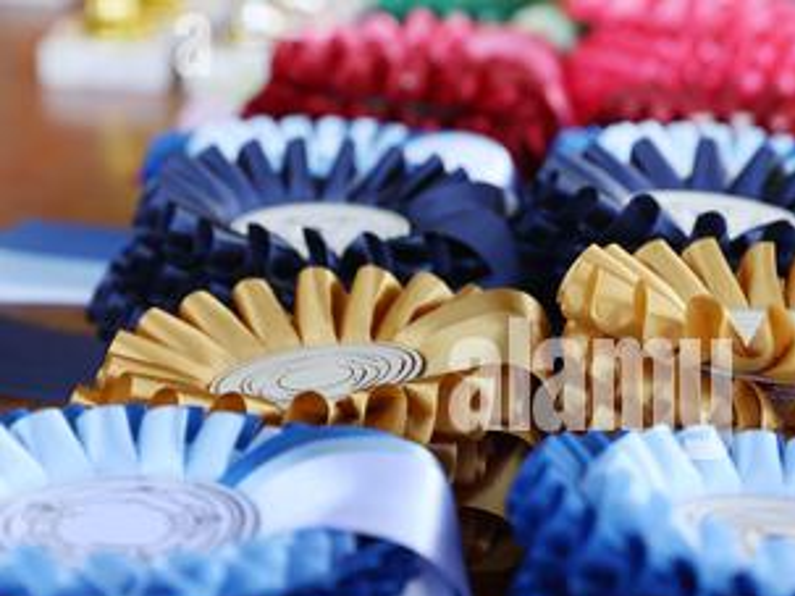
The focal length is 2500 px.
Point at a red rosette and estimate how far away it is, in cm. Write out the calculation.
Location: (426, 80)
Endpoints: (271, 64), (565, 93)
Apparent size = √((565 − 271)² + (93 − 64)²) = 295 px
Physical size ≈ 10.7 cm
Distance from the camera = focal length × physical size ÷ apparent size = 2500 × 10.7 ÷ 295 = 90.7 cm
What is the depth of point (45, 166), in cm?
100.6
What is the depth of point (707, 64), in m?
0.965
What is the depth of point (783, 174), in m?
0.777
